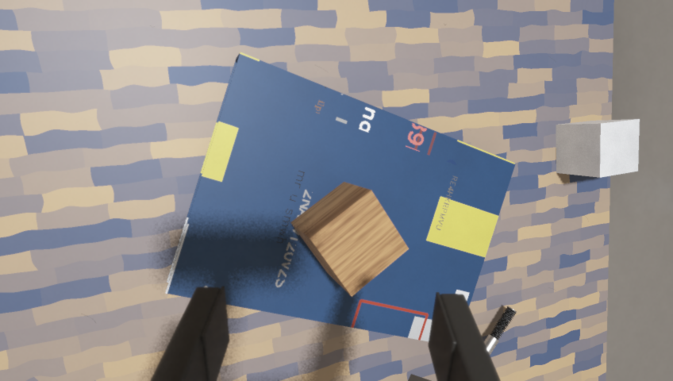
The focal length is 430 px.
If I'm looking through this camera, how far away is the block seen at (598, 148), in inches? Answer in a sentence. From the viewpoint of this photo, the block seen at (598, 148) is 11.0in away.
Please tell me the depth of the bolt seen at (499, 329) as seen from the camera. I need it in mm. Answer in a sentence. The bolt seen at (499, 329) appears at a camera distance of 299mm.
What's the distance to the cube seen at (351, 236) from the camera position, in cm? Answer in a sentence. The distance from the camera to the cube seen at (351, 236) is 20.3cm.
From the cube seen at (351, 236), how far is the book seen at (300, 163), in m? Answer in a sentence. In the real scene, the cube seen at (351, 236) and the book seen at (300, 163) are separated by 0.052m, point to point.
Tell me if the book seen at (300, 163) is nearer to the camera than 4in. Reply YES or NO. NO.
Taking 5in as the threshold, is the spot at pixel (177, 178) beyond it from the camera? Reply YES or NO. YES.
